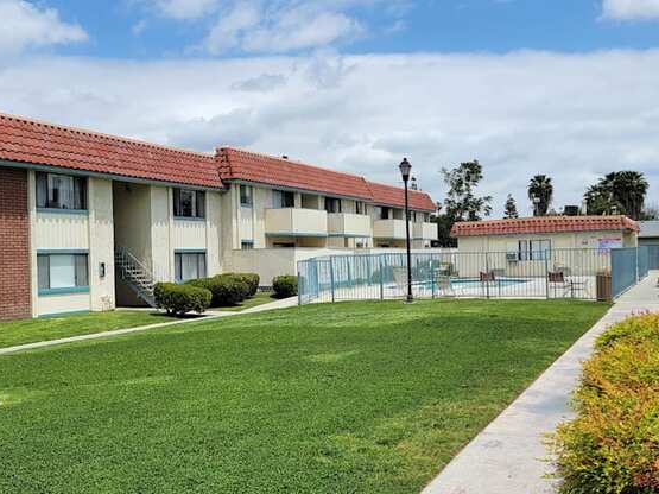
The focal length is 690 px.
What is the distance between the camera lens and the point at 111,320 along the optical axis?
74.4 feet

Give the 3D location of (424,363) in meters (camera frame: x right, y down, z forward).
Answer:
(1.40, 1.73, 10.19)

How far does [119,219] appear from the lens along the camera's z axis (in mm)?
29555

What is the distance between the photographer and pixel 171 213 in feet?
97.8

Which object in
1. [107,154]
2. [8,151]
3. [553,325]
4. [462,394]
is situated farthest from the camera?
[107,154]

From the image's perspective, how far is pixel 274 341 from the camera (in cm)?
1413

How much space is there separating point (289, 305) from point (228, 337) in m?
10.8

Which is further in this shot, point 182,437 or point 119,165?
point 119,165

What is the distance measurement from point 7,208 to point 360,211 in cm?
2671

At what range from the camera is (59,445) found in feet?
21.2

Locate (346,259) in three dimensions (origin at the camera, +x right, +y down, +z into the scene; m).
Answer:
(0.73, 0.55, 30.38)

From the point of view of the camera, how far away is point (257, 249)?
32.8 meters

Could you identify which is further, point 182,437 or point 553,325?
point 553,325

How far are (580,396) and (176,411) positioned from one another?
443 cm

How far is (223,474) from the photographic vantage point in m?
5.38

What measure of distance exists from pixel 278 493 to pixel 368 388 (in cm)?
363

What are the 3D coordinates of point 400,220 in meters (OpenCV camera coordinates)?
(5.20, -1.95, 50.26)

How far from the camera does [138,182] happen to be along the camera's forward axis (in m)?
27.5

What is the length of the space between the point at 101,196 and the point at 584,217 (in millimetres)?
27051

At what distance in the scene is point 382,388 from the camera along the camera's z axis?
8.44 metres

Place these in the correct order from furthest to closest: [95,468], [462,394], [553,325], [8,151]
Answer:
[8,151], [553,325], [462,394], [95,468]

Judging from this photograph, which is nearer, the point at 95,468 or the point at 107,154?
the point at 95,468

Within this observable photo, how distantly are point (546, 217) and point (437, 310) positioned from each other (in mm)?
24202
